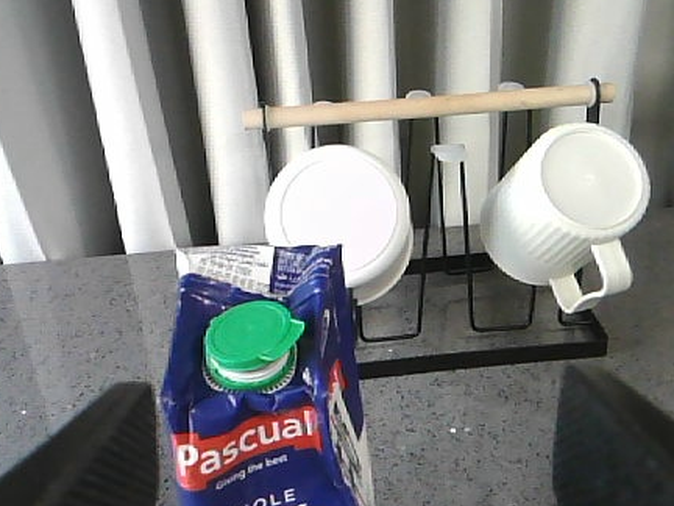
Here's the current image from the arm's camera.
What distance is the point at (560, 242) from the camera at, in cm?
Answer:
roughly 44.8 cm
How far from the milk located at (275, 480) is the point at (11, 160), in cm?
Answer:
roughly 46.9 cm
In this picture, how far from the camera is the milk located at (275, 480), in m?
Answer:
roughly 0.265 m
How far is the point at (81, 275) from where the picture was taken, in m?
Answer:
roughly 0.676 m
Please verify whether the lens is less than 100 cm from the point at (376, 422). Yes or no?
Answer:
yes
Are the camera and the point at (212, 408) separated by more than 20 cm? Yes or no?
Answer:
yes
